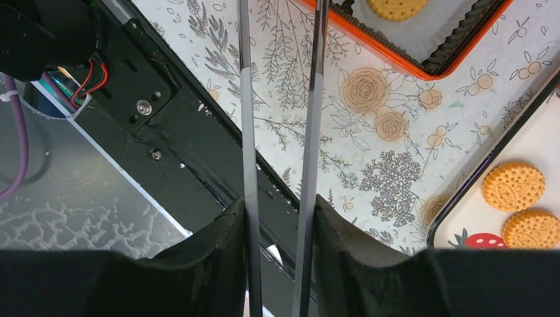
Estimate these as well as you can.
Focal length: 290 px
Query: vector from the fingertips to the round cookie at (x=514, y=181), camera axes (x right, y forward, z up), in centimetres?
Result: (20.7, 10.2, 0.0)
